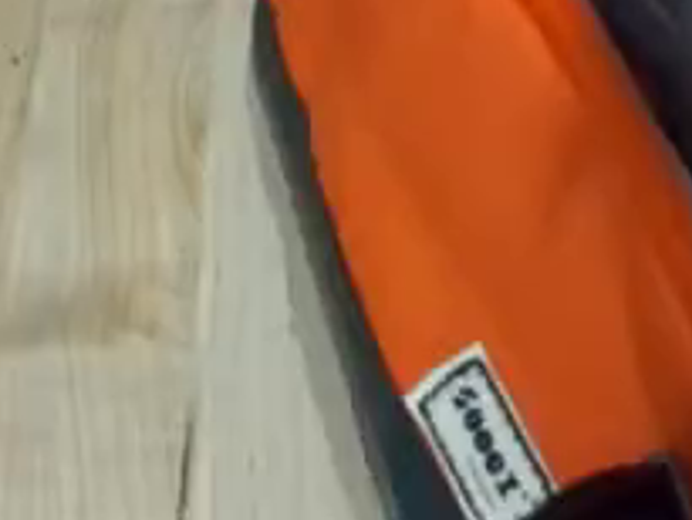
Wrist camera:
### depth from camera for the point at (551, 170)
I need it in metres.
0.199 metres

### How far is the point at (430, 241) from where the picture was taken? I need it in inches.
8.6 inches

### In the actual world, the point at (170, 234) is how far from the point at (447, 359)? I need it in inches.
4.5 inches

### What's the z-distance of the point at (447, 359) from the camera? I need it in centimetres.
21.4 centimetres

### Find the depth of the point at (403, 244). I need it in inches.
8.8 inches

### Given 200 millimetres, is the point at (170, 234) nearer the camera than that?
No

